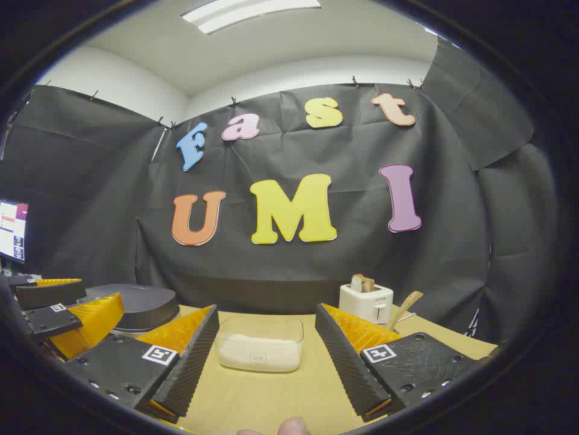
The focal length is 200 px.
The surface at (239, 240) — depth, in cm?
It's roughly 86.5 cm from the lens.
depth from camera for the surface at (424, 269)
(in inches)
It's about 26.5 in away.
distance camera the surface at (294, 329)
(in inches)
The surface at (294, 329) sits about 23.6 in away.
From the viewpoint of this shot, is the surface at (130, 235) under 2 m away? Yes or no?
Yes
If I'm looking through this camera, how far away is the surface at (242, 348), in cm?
Roughly 31.5 cm from the viewpoint.
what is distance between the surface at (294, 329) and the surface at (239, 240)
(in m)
About 0.492 m, straight-line.
